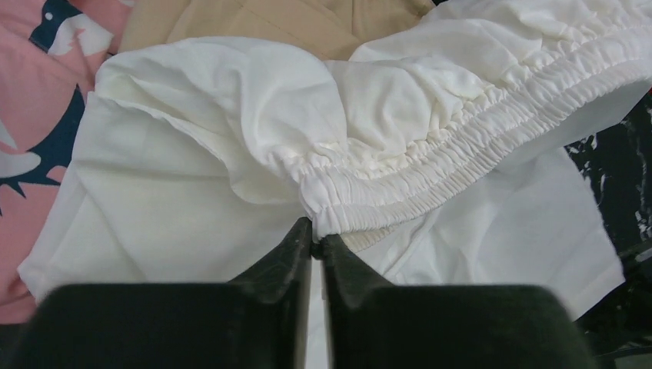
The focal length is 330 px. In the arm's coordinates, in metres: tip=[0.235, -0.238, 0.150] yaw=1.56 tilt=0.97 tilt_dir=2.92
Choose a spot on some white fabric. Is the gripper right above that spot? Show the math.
White fabric: pixel (349, 142)
Where the gripper would land: (314, 227)
Gap right in the picture ~ 0.024 m
Gap up in the picture ~ 0.043 m
Picture right, in the arm's axes = (cos(yaw), sin(yaw)) = (cos(1.56), sin(1.56)) = (0.011, 1.000)
Picture up, in the arm's axes = (-sin(yaw), cos(yaw)) = (-1.000, 0.011)
Move = gap right * picture right + gap up * picture up = 0.024 * (0.011, 1.000) + 0.043 * (-1.000, 0.011) = (-0.043, 0.024) m
Goal = tip + move = (0.235, -0.238) + (-0.043, 0.024) = (0.192, -0.214) m
Distance to move = sqrt((-0.043)**2 + 0.024**2) = 0.049 m
Lined up (within 0.02 m)? 0.049 >= 0.02, so no
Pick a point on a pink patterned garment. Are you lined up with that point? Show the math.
Pink patterned garment: pixel (58, 42)
Where the gripper would land: (314, 227)
Gap right in the picture ~ -0.137 m
Gap up in the picture ~ 0.109 m
Picture right, in the arm's axes = (cos(yaw), sin(yaw)) = (cos(1.56), sin(1.56)) = (0.011, 1.000)
Picture up, in the arm's axes = (-sin(yaw), cos(yaw)) = (-1.000, 0.011)
Move = gap right * picture right + gap up * picture up = -0.137 * (0.011, 1.000) + 0.109 * (-1.000, 0.011) = (-0.111, -0.136) m
Goal = tip + move = (0.235, -0.238) + (-0.111, -0.136) = (0.124, -0.374) m
Distance to move = sqrt((-0.111)**2 + (-0.136)**2) = 0.176 m
Lined up (within 0.02 m)? 0.176 >= 0.02, so no
